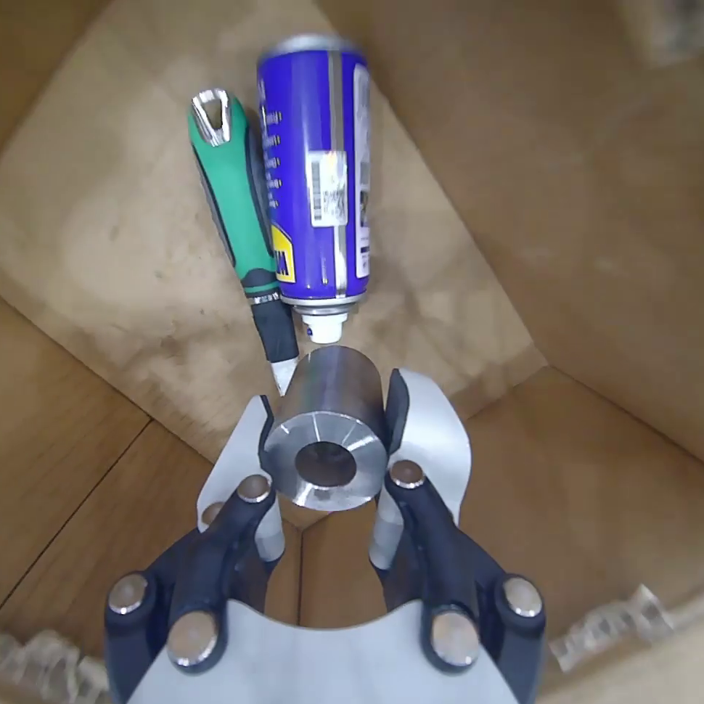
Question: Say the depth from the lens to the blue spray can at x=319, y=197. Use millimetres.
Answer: about 142 millimetres

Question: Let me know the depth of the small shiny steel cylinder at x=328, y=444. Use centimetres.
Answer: about 10.4 centimetres

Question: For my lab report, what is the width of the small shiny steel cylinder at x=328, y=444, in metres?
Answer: about 0.033 metres

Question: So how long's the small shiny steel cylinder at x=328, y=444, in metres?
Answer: about 0.057 metres

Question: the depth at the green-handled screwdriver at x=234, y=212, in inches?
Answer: about 6.3 inches

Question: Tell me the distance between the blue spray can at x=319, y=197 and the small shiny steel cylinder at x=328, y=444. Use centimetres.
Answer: about 10.1 centimetres

